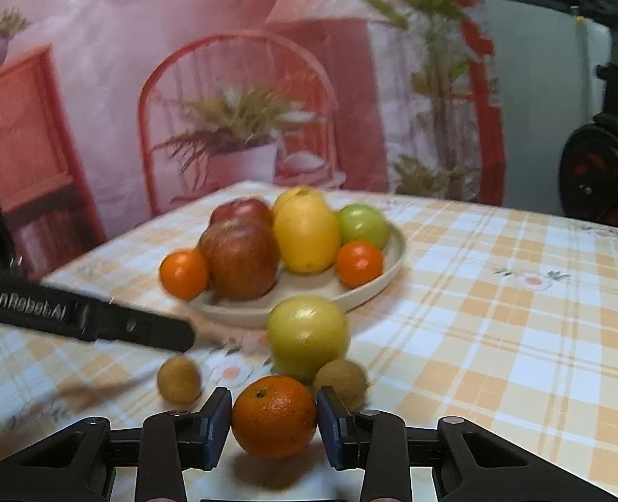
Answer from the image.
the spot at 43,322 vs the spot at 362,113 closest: spot at 43,322
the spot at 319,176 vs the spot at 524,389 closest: spot at 524,389
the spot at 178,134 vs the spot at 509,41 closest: spot at 178,134
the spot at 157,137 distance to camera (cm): 69.5
